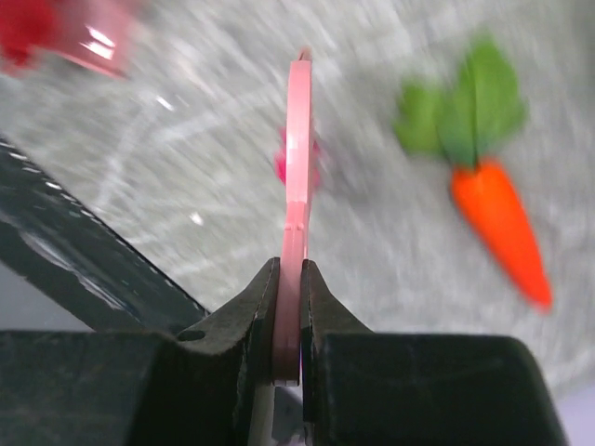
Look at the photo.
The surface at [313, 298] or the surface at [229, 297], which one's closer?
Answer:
The surface at [313, 298]
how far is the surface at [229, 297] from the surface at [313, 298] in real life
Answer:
0.303 m
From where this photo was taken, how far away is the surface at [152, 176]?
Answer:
0.333 m
